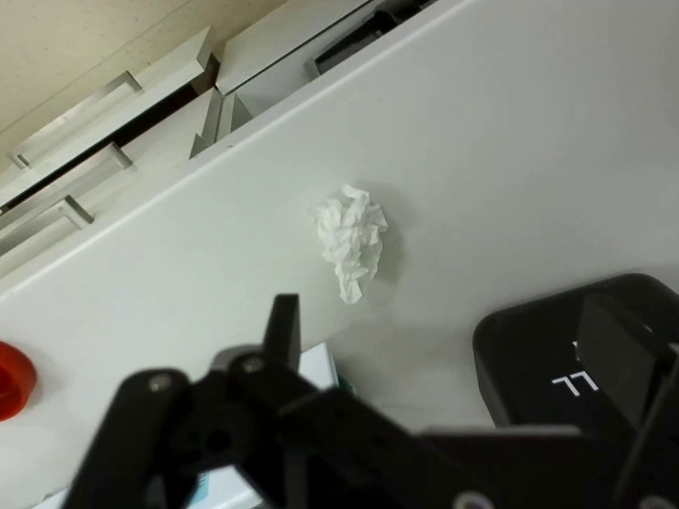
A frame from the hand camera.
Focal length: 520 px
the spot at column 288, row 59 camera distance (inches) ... 30.1
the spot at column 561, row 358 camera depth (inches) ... 14.4
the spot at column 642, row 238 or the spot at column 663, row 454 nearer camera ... spot at column 663, row 454
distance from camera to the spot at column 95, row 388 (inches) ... 17.0
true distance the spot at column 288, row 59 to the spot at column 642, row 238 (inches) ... 21.2
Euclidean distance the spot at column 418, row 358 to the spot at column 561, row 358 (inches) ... 5.5
